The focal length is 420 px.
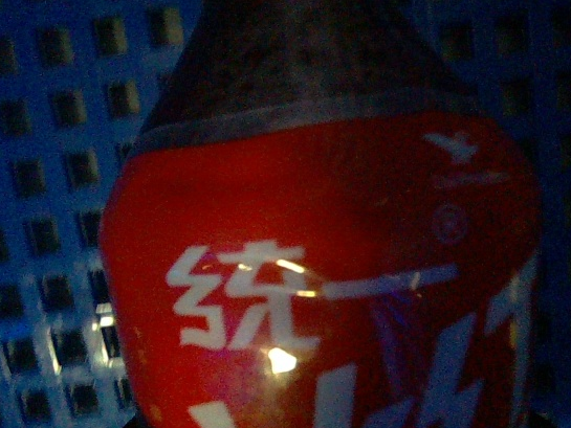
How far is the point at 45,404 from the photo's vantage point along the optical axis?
117 millimetres

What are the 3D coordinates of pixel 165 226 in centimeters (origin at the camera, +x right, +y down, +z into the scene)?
(-1.7, 0.2, 6.0)

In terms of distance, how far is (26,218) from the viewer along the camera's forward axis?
4.34 inches

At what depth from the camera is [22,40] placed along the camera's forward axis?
10.4cm

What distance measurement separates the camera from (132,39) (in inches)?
4.08

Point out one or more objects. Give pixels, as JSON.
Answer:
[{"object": "drink", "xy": [317, 287]}]

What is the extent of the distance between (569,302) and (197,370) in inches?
4.10

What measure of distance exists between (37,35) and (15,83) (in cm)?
1.3

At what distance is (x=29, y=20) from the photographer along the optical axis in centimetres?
10.3

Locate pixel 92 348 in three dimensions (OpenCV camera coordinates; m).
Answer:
(-0.054, 0.038, 0.115)

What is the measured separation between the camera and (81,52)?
10.4cm

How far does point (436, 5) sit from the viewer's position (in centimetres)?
10.2

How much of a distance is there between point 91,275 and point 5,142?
4.1 cm

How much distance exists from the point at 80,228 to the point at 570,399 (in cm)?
14.4

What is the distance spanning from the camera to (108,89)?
0.106 metres
